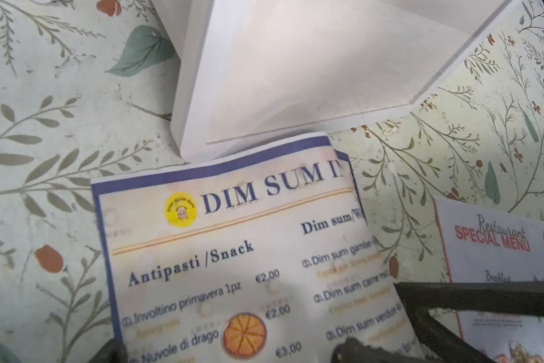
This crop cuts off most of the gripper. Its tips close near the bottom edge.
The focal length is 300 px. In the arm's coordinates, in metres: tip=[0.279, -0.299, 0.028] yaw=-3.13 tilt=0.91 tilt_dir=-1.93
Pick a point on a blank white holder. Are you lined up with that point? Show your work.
Blank white holder: pixel (327, 14)
Where the gripper would land if lowered straight down: (216, 348)
Offset right in the image ≈ 0.013 m
Offset up in the image ≈ 0.094 m
Image right, in the arm's axes = (cos(yaw), sin(yaw)) = (cos(-3.13), sin(-3.13)) = (-1.000, -0.012)
Image up, in the arm's axes = (-sin(yaw), cos(yaw)) = (0.012, -1.000)
Move = offset right * image right + offset up * image up = 0.013 * (-1.000, -0.012) + 0.094 * (0.012, -1.000) = (-0.012, -0.094) m
Goal = tip + move = (0.279, -0.299) + (-0.012, -0.094) = (0.267, -0.393) m
Length of the move = sqrt((-0.012)^2 + (-0.094)^2) = 0.095 m
Lined up (within 0.02 m)? 0.095 >= 0.02, so no
